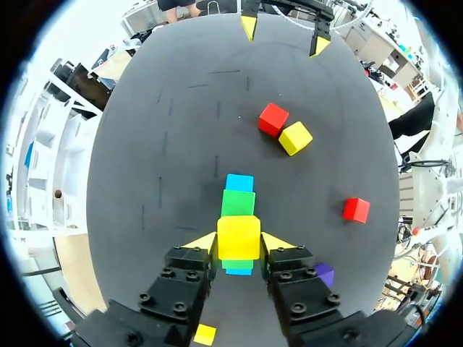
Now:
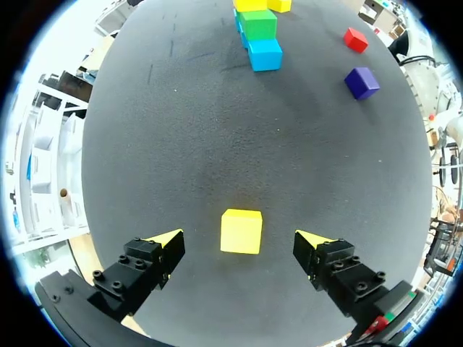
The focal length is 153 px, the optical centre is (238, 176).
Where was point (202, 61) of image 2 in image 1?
[189, 236]
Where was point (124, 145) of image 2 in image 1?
[131, 268]
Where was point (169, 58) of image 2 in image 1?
[159, 211]
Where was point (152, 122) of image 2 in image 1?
[152, 269]
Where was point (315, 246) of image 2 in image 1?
on the gripper
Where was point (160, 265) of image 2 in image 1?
on the gripper
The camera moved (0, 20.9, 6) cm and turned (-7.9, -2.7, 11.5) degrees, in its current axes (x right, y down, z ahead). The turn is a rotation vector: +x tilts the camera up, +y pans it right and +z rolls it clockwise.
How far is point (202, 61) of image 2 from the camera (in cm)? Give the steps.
In image 1: (189, 236)
Lens distortion: too large to triangulate
Estimated depth ≈ 14.4 cm
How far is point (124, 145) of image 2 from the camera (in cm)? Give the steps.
In image 1: (131, 268)
Lens distortion: too large to triangulate
Estimated depth ≈ 15.2 cm
